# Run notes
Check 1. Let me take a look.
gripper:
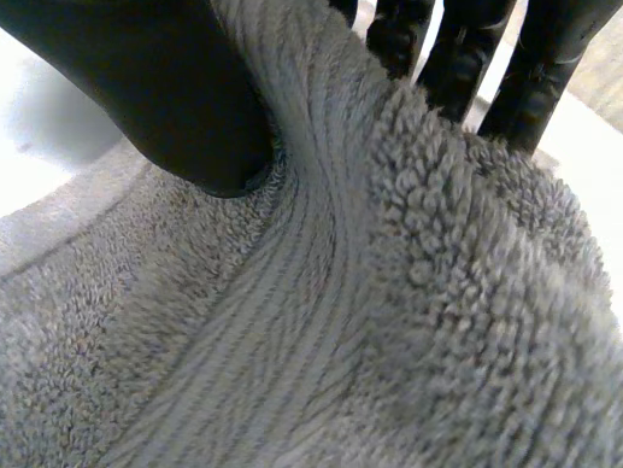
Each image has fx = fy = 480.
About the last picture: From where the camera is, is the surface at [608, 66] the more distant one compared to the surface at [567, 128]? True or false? true
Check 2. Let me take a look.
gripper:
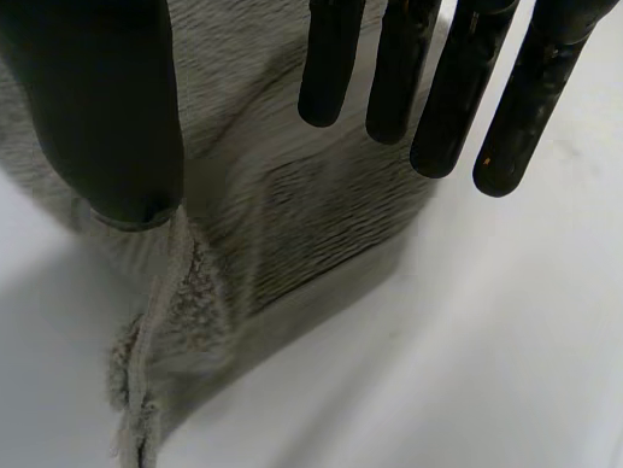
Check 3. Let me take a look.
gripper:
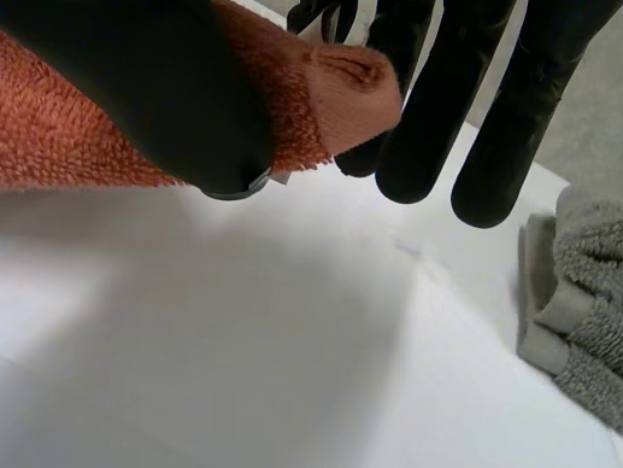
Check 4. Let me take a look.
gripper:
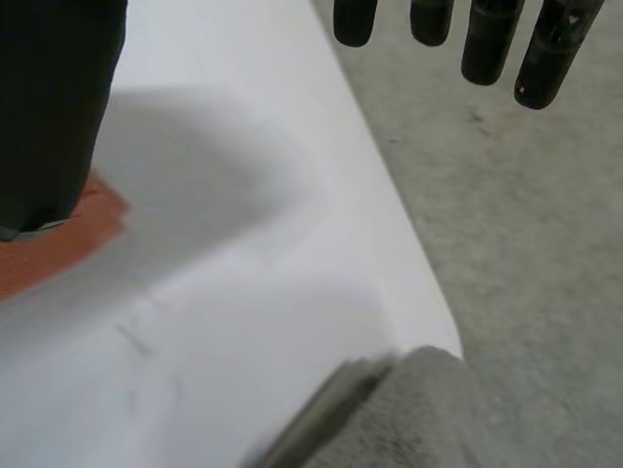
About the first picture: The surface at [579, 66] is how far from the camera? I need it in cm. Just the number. 62.8
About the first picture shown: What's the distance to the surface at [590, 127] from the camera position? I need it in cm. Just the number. 54.1
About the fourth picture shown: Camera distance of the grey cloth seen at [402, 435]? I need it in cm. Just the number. 17.7
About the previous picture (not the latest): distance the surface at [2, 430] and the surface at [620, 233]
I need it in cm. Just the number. 23.3
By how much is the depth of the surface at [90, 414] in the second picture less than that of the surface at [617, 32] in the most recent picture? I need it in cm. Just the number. 24.8
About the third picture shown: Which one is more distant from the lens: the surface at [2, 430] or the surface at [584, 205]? surface at [584, 205]
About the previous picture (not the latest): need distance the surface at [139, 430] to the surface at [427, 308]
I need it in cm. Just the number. 13.9
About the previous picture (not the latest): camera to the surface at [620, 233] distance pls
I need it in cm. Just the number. 20.5
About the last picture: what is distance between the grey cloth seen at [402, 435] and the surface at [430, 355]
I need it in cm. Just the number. 12.4
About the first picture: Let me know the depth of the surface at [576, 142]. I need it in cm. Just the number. 45.9
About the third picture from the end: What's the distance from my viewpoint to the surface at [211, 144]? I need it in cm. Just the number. 19.2
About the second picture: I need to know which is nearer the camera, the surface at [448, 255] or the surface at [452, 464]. surface at [452, 464]
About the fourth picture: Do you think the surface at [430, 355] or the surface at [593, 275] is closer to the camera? surface at [430, 355]
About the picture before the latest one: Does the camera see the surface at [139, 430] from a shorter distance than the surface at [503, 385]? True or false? true
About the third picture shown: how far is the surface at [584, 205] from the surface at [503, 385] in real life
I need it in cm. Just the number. 11.6
